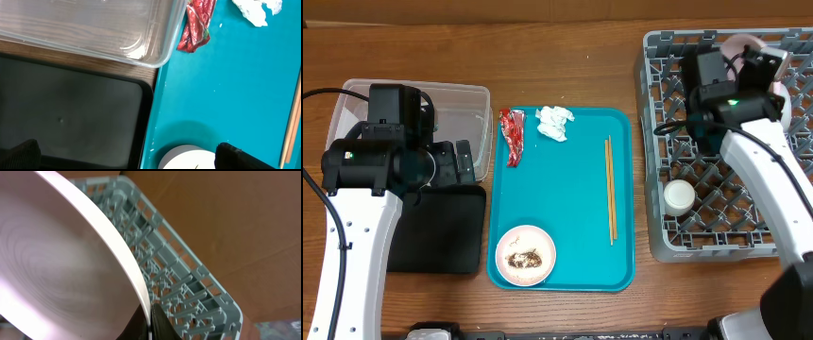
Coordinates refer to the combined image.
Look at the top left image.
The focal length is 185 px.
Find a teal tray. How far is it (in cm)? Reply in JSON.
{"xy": [229, 84], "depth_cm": 31.2}
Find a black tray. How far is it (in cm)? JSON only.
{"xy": [60, 112], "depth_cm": 30.4}
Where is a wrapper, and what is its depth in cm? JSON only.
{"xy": [195, 16], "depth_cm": 27.9}
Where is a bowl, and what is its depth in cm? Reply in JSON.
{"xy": [174, 160], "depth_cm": 28.8}
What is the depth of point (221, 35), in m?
0.302
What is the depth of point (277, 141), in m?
0.328
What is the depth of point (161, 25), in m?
0.292
